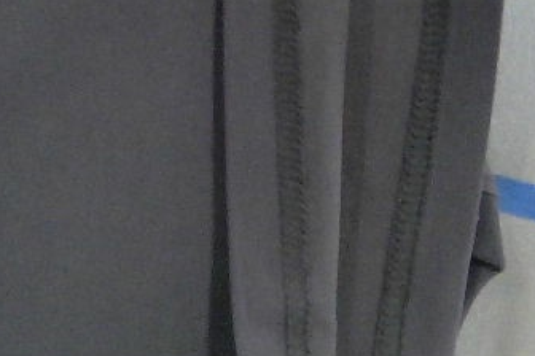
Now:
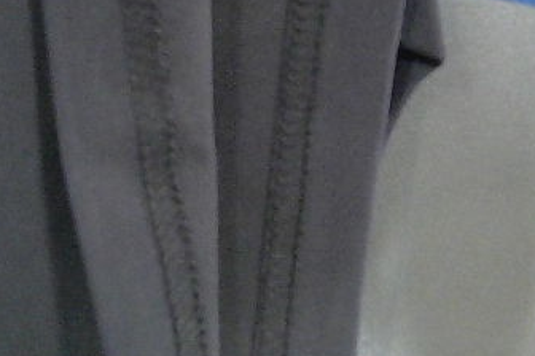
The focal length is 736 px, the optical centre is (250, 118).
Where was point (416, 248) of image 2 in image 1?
out of view
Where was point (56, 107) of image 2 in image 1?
[228, 286]
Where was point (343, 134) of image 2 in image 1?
[429, 318]
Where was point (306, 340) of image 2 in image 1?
out of view
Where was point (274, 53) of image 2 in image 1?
[381, 255]
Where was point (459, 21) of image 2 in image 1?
[514, 238]
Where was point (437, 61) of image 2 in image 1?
[498, 268]
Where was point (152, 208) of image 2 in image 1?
out of view
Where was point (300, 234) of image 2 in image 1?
out of view
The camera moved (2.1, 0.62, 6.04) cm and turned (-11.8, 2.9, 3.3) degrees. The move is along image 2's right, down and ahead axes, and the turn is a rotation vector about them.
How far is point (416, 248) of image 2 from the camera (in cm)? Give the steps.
In image 1: out of view, so can't triangulate
Depth: about 15.6 cm
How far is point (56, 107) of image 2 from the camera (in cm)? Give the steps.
In image 1: (228, 286)
Lens distortion: small
Corrected for the turn = (228, 286) rotated by (11.8, -2.9, -3.3) degrees = (197, 134)
Disparity in x = 197 - 56 = 141 px
Pixels from centre = 197 - 250 = -53 px
Depth = (focal length * move right - pixels from centre * move ahead) / disparity = (736 * 2.1 - (-53) * 6.04) / 141 = (1545.6 - (-320.12)) / 141 = 1865.72 / 141 = 13.2 cm
